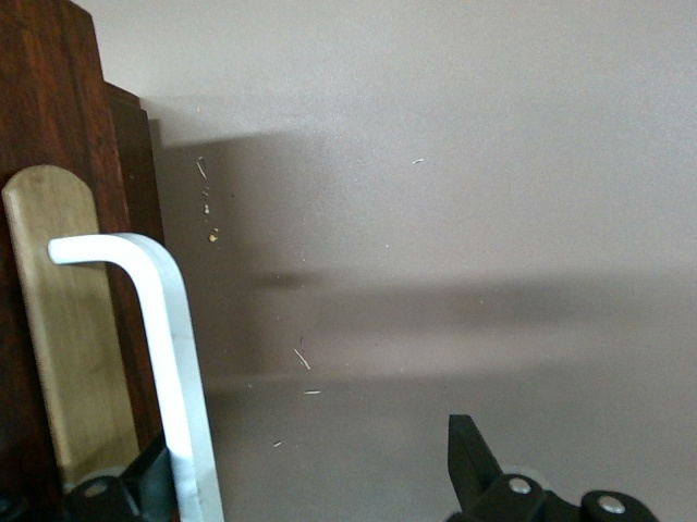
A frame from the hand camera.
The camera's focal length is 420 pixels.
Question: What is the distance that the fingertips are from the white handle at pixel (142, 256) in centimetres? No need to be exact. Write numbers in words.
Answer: nine centimetres

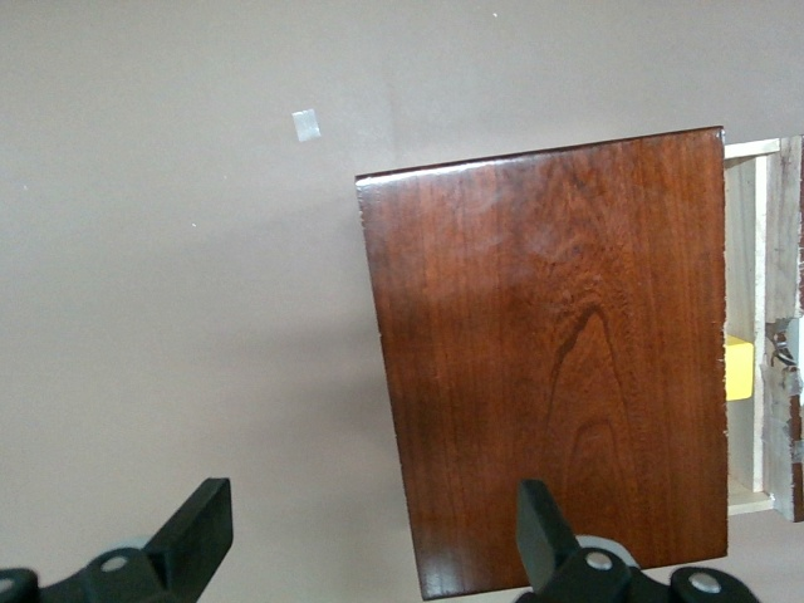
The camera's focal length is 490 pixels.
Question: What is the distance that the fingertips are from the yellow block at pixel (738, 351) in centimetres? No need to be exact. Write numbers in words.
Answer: thirty-eight centimetres

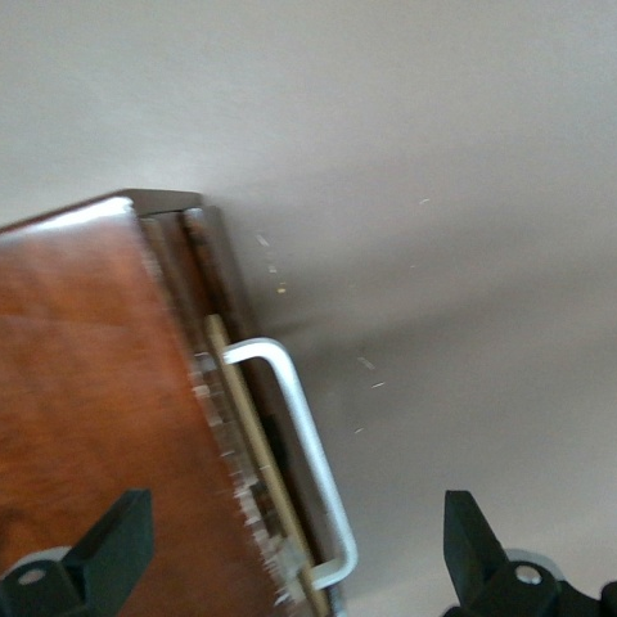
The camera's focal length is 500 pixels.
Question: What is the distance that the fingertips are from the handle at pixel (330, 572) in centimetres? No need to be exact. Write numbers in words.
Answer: seventeen centimetres

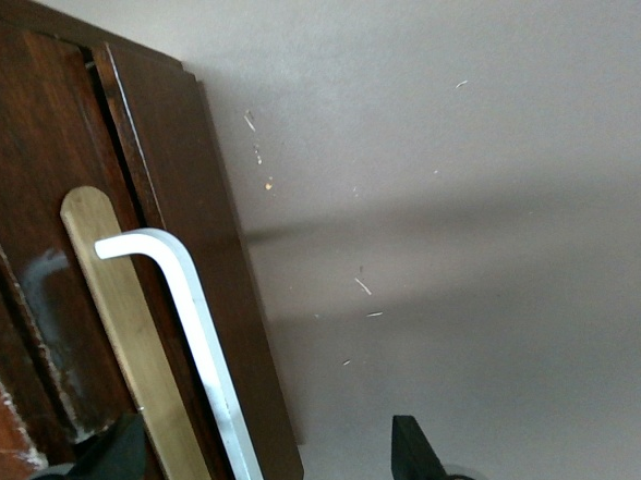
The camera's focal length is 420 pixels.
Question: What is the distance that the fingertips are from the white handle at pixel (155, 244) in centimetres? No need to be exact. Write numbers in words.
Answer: eight centimetres

